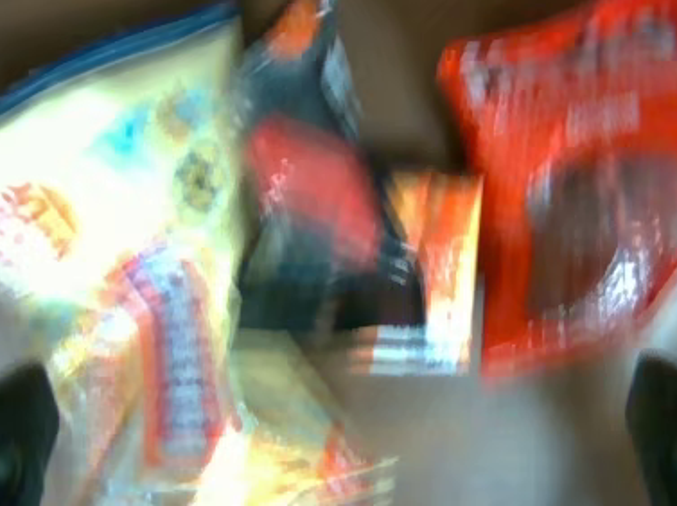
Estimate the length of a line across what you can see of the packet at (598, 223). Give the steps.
Physical span ≈ 13.3 cm
Endpoints: (568, 13), (616, 340)
Apparent span = √((616 - 568)² + (340 - 13)²) = 331 px
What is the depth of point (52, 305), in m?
0.223
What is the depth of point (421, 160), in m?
0.253
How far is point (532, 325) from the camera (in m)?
0.238
